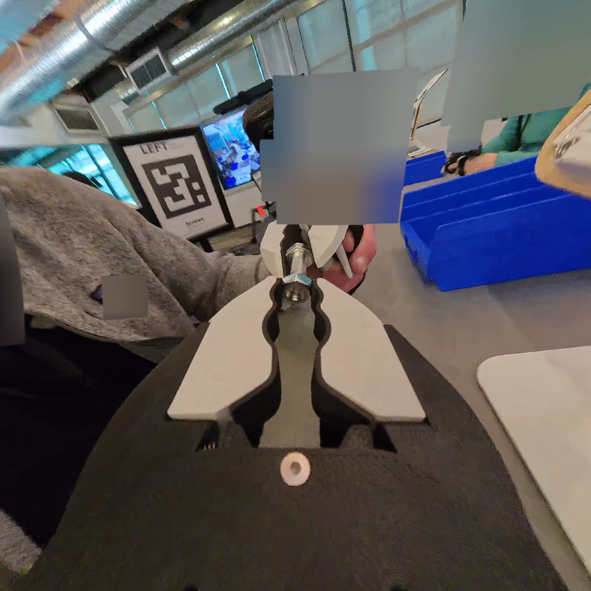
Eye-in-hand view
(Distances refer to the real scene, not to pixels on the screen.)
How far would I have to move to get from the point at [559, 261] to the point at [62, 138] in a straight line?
Close to 232.7 inches.
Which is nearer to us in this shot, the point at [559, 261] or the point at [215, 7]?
Closer: the point at [559, 261]
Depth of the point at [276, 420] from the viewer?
10.2 inches.
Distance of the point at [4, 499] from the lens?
About 7.6 inches.
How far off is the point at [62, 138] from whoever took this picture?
Close to 153.9 inches.
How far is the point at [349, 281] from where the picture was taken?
Maybe 9.9 inches.
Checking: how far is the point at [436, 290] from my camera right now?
14.1 inches from the camera.
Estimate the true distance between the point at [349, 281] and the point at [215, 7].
I'd say 200.5 inches.
